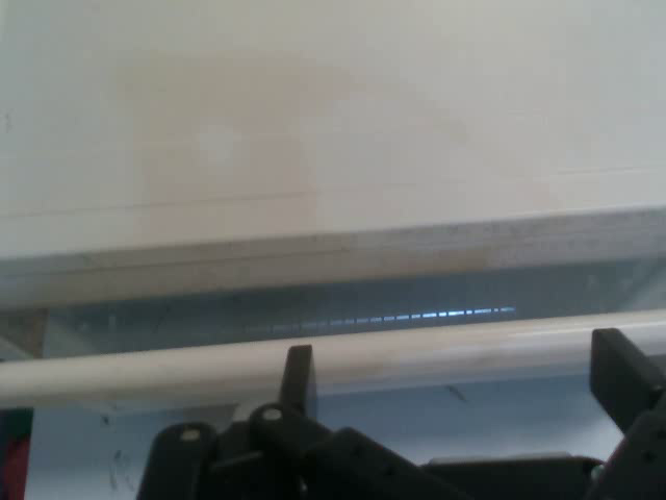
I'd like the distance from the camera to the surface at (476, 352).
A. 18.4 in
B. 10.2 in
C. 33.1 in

B. 10.2 in

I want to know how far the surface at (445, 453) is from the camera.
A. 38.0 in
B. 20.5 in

B. 20.5 in

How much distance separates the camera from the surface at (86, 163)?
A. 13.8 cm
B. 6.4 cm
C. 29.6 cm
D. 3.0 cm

C. 29.6 cm

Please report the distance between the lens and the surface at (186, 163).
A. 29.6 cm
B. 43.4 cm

A. 29.6 cm

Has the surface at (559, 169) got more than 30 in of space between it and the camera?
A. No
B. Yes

A. No

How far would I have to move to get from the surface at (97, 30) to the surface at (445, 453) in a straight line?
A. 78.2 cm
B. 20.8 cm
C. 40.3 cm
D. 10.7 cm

C. 40.3 cm

